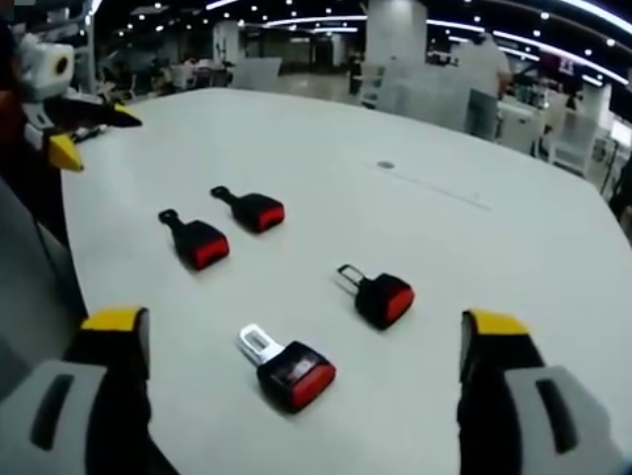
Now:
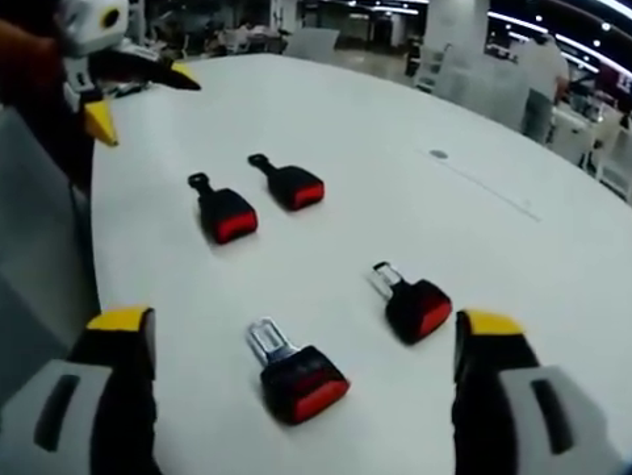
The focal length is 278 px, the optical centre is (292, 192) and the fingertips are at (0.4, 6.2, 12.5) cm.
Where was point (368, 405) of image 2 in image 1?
[356, 387]
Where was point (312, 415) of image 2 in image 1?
[308, 401]
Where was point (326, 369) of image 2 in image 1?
[313, 359]
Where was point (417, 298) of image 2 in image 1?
[379, 289]
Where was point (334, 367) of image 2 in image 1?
[320, 356]
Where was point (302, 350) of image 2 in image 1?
[288, 346]
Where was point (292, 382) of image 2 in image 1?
[285, 375]
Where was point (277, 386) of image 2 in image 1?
[273, 381]
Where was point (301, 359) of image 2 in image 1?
[289, 354]
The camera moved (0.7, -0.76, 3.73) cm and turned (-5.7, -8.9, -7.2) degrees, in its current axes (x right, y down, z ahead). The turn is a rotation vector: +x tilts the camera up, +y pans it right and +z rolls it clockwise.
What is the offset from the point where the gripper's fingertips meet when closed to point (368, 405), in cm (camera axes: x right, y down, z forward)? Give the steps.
Match in image 1: (356, 387)
Lens distortion: too large to triangulate
Estimated depth ≈ 15.6 cm
Right of the camera ≈ 5.6 cm
Down from the camera ≈ 15.9 cm
Offset = (right, down, depth) - fingertips = (5.6, 15.9, 15.6) - (0.4, 6.2, 12.5) = (5.2, 9.7, 3.1) cm
Is that point where the fingertips would close? no
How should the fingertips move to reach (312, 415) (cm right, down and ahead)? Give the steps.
Match in image 1: (308, 401)
Lens distortion: too large to triangulate
Estimated depth ≈ 14.3 cm
Right of the camera ≈ 1.3 cm
Down from the camera ≈ 15.1 cm
Offset = (right, down, depth) - fingertips = (1.3, 15.1, 14.3) - (0.4, 6.2, 12.5) = (0.9, 8.9, 1.8) cm
Is that point where the fingertips would close? no
